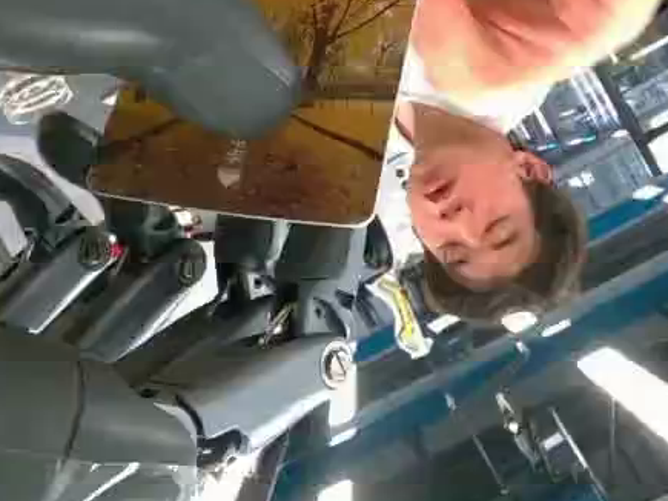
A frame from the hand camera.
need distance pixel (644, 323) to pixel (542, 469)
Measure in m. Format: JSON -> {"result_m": 2.330}
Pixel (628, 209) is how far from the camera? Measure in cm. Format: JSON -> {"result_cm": 508.8}
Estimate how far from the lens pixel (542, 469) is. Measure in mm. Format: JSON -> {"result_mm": 2073}
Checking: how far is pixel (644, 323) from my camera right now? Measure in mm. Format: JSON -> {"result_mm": 4059}
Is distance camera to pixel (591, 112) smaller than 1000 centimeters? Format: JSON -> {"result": true}
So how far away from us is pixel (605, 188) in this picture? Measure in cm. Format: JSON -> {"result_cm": 513.9}
